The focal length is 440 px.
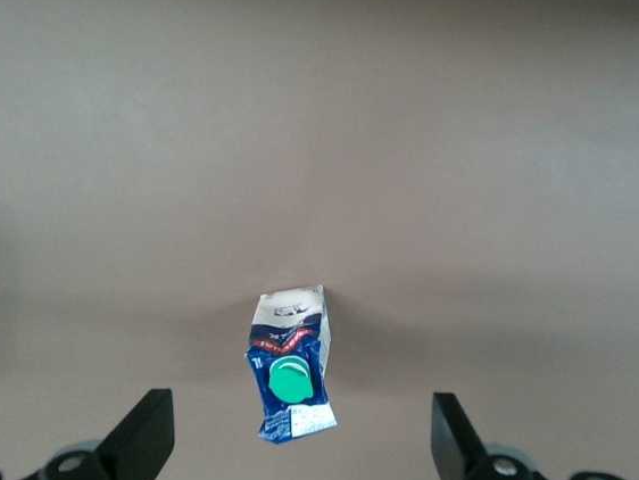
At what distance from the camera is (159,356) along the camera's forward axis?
0.538 meters

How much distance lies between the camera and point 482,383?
0.540 m

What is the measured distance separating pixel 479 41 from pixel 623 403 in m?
0.484

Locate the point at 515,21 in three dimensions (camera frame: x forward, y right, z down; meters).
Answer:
(0.487, 0.222, -0.248)

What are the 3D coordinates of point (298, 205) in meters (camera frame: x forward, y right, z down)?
(0.514, -0.024, -0.040)

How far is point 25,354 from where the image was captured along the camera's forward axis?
0.539 meters

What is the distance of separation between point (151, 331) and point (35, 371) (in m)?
0.151

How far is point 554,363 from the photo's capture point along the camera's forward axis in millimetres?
536

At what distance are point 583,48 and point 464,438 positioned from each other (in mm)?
533

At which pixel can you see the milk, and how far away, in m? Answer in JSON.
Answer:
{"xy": [291, 366], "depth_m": 0.337}

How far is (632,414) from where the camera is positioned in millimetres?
544

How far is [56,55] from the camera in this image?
49.5 centimetres

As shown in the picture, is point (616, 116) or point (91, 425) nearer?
point (616, 116)

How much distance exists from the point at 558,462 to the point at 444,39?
546 millimetres

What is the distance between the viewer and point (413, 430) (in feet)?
1.797

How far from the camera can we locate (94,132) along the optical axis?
0.506m

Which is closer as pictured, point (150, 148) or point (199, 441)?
point (150, 148)
